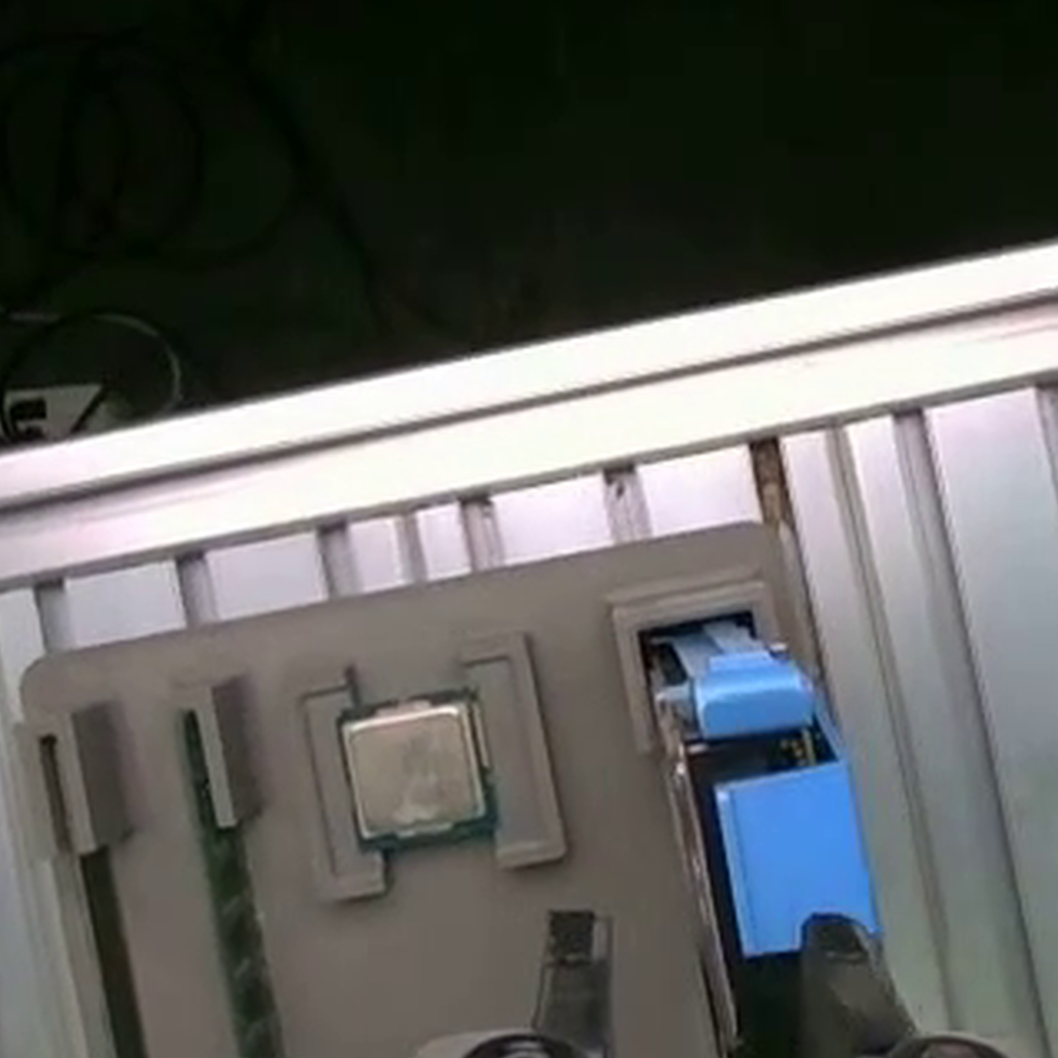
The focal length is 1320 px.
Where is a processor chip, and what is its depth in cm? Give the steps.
Location: (419, 781)
Endpoints: (405, 701), (428, 841)
Size in pixels = √((428 − 405)² + (841 − 701)²) = 142 px
Physical size ≈ 3.7 cm
Distance = focal length × physical size / size in pixels = 1320 × 3.7 / 142 = 34.4 cm
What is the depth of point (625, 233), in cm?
117.8
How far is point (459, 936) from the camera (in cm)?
34.3
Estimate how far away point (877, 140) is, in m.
1.177
